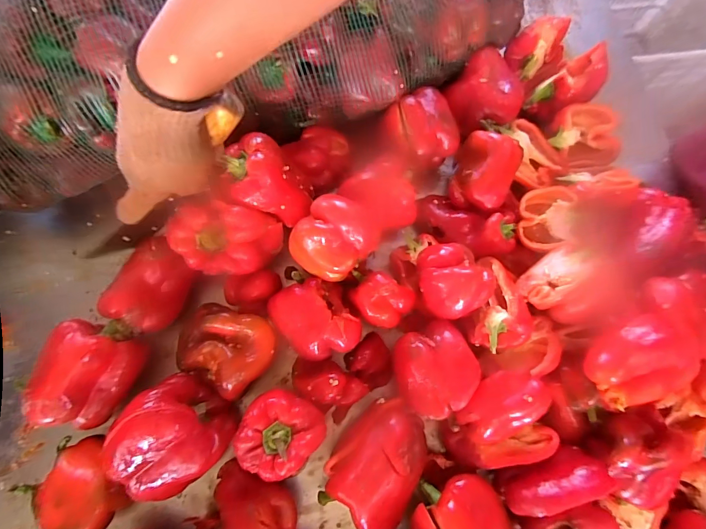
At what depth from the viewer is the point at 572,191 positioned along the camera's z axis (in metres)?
0.504

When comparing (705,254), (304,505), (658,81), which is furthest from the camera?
(658,81)

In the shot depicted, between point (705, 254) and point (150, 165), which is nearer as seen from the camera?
point (150, 165)

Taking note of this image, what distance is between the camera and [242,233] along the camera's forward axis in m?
0.421

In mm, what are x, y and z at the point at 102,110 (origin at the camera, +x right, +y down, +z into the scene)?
(-270, -166, 403)

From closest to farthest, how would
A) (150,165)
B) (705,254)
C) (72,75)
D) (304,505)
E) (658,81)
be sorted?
(150,165) < (72,75) < (304,505) < (705,254) < (658,81)

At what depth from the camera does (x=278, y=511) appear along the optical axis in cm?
40.8

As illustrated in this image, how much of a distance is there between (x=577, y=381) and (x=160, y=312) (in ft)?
1.643

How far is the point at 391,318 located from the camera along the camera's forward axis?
1.509ft

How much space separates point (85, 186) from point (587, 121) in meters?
0.712

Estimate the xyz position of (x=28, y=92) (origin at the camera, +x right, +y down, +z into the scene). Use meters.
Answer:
(-0.348, -0.184, 0.401)

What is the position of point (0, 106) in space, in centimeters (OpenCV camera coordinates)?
(-38.4, -17.2, 40.8)

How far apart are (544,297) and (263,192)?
0.342 m

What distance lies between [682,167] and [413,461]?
0.621 meters

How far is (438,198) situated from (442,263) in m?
0.132

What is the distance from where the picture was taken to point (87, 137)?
42.1cm

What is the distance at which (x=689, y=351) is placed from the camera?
380 mm

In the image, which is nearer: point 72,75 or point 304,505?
point 72,75

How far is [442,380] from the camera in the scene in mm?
410

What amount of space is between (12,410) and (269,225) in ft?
1.284

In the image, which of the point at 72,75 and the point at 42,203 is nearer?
the point at 72,75

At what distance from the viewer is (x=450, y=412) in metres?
0.412

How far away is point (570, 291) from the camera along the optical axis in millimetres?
406
